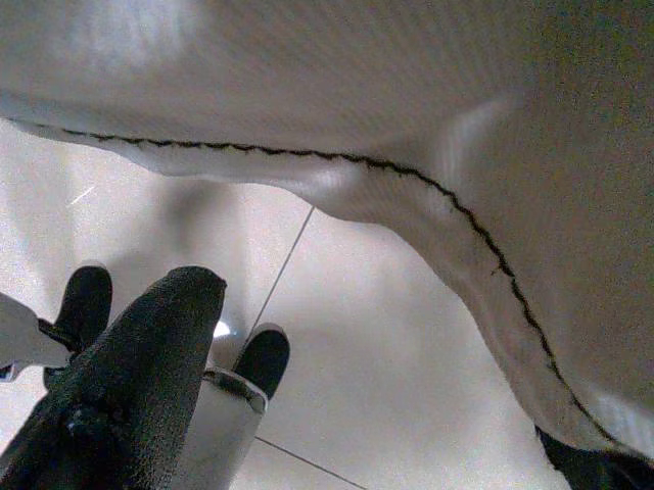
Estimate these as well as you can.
the spot at pixel (352, 450) minus the spot at pixel (464, 57) depth ... 549 millimeters
the spot at pixel (358, 291) depth from viewpoint ... 630 millimeters
real distance the spot at pixel (358, 291) to the spot at pixel (359, 401) ... 162 millimeters
the spot at pixel (111, 223) camera distance ... 633 millimeters
distance camera to the spot at pixel (359, 401) ... 608 millimeters
depth to the spot at pixel (209, 229) ... 636 millimeters
